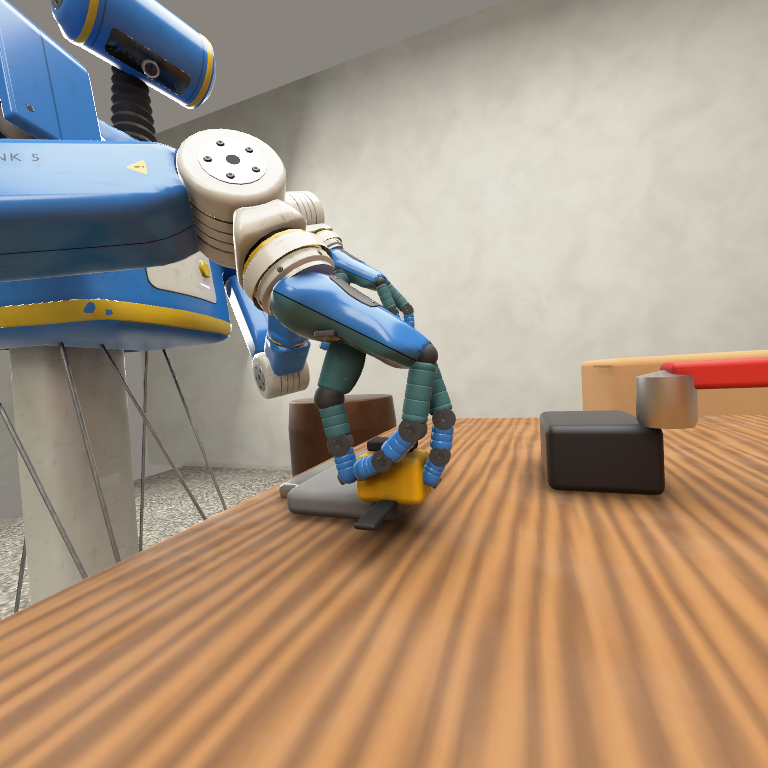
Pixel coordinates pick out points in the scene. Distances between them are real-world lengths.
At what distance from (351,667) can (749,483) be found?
0.38 m

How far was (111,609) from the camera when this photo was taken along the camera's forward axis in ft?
0.64

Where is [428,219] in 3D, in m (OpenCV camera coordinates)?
(0.343, -1.267, 2.861)

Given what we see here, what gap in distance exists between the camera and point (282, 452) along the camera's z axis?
11.218 ft

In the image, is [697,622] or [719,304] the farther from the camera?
[719,304]

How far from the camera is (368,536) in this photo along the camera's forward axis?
263 mm

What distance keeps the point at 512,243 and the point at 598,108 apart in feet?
3.18

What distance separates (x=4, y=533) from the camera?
2.25m

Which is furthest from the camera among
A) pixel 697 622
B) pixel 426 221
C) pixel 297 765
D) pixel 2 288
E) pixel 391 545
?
pixel 426 221

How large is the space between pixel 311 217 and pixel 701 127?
297.3 centimetres

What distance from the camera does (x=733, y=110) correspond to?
2208mm

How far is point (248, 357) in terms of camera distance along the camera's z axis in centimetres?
350.3

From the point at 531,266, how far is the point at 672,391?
2.62m

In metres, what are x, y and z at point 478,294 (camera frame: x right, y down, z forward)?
(0.702, -0.665, 2.758)

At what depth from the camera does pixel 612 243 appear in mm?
2451

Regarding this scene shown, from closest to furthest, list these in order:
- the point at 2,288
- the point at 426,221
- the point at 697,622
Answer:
the point at 697,622 → the point at 2,288 → the point at 426,221

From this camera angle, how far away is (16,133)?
390 mm

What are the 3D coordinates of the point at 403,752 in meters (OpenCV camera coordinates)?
(0.006, 0.111, 0.112)

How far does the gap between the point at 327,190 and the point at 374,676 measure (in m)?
3.51

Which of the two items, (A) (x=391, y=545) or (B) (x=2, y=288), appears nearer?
(A) (x=391, y=545)

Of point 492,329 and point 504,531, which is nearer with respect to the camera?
point 504,531

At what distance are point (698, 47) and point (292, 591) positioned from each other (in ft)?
11.68

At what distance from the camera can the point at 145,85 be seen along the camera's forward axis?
0.63 m
